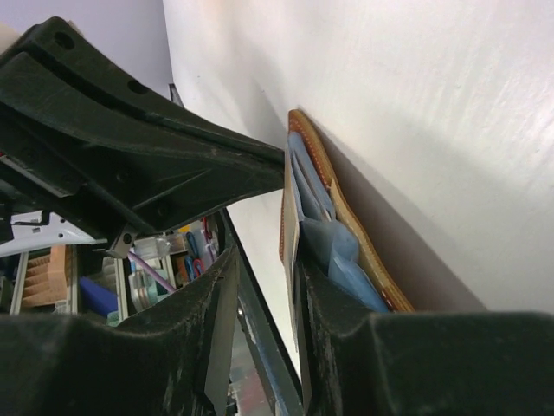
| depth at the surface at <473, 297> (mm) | 85 |
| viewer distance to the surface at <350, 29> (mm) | 110 |
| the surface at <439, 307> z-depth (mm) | 97 |
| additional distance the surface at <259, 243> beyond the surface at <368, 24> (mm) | 174 |
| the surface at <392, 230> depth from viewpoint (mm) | 110 |
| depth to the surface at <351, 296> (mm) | 91 |
